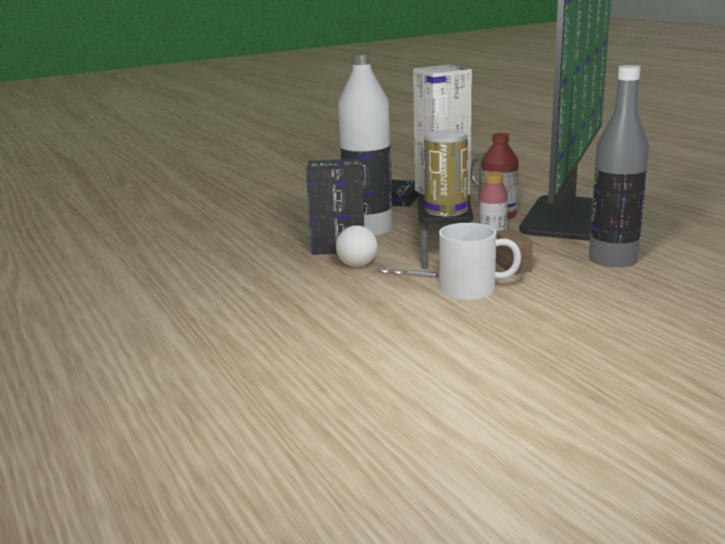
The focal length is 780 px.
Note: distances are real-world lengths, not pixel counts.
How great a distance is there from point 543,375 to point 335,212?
504mm

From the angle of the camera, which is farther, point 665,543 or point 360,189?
point 360,189

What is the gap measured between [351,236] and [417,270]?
11.7 centimetres

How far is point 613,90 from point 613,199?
1596 millimetres

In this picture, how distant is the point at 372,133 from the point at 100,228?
57.1cm

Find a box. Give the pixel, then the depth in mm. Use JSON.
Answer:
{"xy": [333, 200], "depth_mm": 1293}

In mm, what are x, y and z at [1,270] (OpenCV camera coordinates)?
(-610, -2, 1324)

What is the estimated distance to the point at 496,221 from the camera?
1338 mm

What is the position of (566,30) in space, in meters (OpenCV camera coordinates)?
(0.287, -0.339, 1.099)

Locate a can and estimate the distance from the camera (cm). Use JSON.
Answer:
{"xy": [446, 173], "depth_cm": 116.3}

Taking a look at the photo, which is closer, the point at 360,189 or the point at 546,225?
the point at 360,189

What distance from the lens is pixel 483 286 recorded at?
1134mm

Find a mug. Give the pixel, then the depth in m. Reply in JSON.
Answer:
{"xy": [471, 260], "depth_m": 1.113}

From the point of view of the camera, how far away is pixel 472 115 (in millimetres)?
2342

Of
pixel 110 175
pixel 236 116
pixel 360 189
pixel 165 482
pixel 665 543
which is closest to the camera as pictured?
pixel 665 543

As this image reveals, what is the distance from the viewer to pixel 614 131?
116.0 cm

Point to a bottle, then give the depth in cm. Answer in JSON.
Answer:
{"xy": [368, 140], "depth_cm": 134.0}

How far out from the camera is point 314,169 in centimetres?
128.1

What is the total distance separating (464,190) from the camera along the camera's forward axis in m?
1.185

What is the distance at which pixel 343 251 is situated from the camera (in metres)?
1.239

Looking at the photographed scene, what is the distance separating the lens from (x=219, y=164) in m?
1.927
